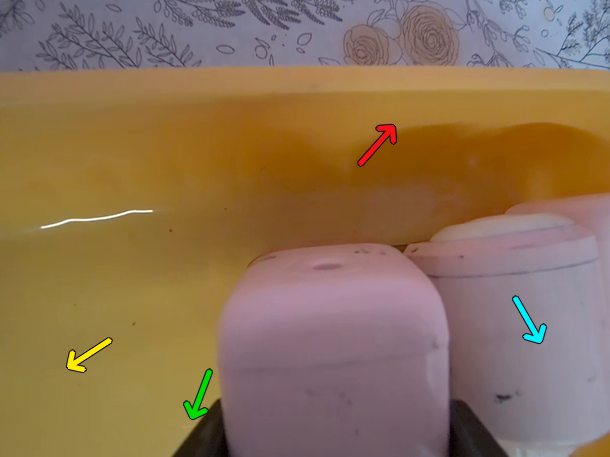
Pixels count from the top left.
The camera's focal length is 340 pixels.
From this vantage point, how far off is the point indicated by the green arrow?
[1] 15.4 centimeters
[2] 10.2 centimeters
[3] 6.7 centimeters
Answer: 1
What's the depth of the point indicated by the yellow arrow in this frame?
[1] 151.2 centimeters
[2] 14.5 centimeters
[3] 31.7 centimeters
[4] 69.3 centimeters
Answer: 2
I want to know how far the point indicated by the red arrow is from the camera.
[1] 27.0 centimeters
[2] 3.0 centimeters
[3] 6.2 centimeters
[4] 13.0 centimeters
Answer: 4
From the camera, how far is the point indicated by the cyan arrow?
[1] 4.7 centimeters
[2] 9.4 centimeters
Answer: 2
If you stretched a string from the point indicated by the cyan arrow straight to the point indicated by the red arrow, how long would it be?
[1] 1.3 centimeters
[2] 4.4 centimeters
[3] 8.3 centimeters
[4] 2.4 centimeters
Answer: 3
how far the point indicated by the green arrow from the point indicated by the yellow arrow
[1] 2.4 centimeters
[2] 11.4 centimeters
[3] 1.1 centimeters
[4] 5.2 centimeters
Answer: 4
